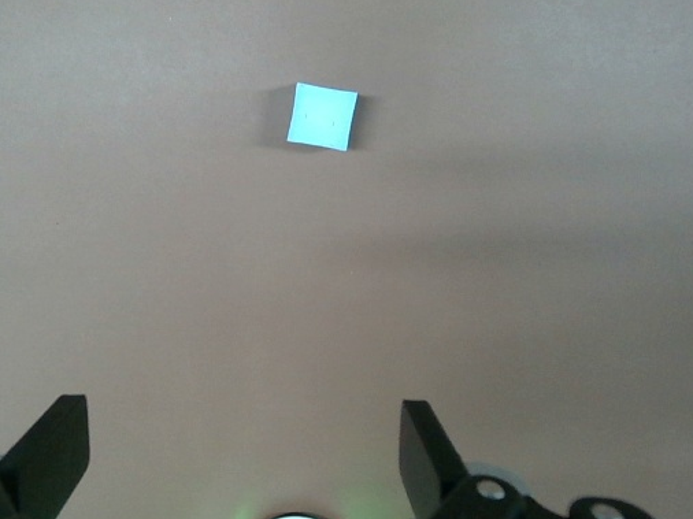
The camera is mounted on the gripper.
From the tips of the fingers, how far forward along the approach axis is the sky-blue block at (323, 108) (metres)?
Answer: It's 0.386m.
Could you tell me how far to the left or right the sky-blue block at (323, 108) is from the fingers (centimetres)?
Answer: For the sky-blue block at (323, 108): 5.6cm right.
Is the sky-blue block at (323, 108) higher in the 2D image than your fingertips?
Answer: Yes.
